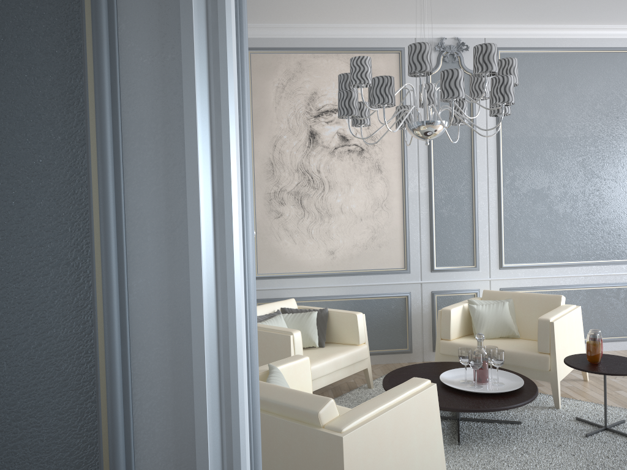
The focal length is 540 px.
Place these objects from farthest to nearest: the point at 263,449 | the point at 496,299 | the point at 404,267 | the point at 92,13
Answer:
the point at 404,267 → the point at 496,299 → the point at 263,449 → the point at 92,13

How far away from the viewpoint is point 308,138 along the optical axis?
4.36 m

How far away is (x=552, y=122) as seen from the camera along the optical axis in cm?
456

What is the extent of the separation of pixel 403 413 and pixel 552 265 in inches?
120

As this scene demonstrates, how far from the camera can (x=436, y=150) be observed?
14.7ft

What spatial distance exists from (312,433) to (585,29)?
4232 mm

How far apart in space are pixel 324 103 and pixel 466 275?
1.83 metres

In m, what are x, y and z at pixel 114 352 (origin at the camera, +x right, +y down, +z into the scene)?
(-0.25, 0.16, 0.69)

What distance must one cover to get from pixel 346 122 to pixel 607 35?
235cm

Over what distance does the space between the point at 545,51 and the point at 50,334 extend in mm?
4736

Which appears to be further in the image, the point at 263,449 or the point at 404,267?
the point at 404,267

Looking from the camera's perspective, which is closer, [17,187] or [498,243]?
[17,187]

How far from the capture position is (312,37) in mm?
4341

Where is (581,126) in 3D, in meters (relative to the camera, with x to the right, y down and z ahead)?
(2.26, -0.84, 4.58)

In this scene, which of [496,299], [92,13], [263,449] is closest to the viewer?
[92,13]

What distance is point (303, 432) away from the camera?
1.86 meters

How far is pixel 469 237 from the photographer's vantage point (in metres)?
4.51

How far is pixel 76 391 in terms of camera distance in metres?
0.70

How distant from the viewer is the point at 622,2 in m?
4.00

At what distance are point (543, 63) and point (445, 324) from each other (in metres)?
2.38

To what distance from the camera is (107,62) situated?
681 millimetres

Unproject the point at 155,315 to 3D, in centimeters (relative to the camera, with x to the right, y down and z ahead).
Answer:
(-20, 12, 70)

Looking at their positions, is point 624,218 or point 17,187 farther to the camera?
point 624,218
